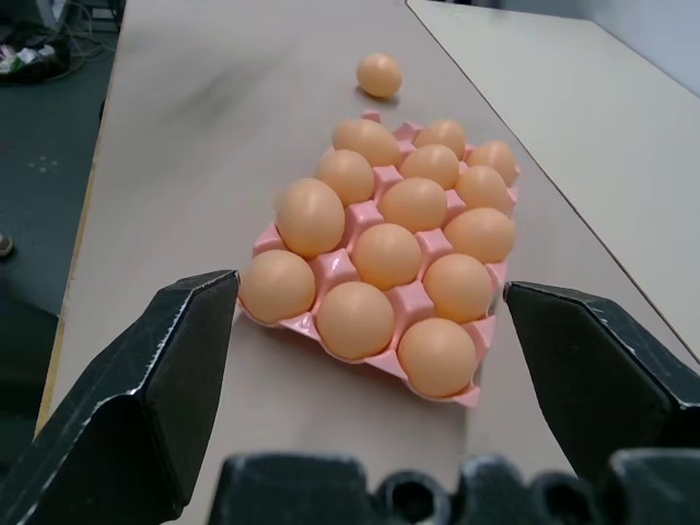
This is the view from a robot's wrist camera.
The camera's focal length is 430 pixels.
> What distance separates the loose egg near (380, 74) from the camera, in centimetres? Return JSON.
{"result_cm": 42.1}
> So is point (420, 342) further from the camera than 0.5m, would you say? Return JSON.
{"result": false}
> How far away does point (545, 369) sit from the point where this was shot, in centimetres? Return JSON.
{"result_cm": 8.6}
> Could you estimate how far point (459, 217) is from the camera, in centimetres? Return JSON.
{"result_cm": 27.6}
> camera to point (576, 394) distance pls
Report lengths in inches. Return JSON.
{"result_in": 3.0}
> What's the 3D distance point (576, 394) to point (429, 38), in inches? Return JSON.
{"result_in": 24.8}
